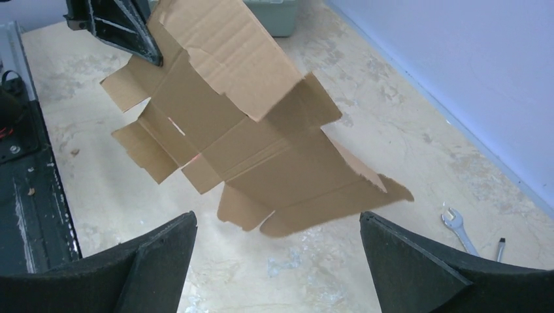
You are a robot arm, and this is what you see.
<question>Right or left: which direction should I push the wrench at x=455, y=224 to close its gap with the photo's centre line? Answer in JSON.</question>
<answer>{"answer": "left"}</answer>
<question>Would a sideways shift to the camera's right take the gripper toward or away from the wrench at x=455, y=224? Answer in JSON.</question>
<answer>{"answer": "toward"}</answer>
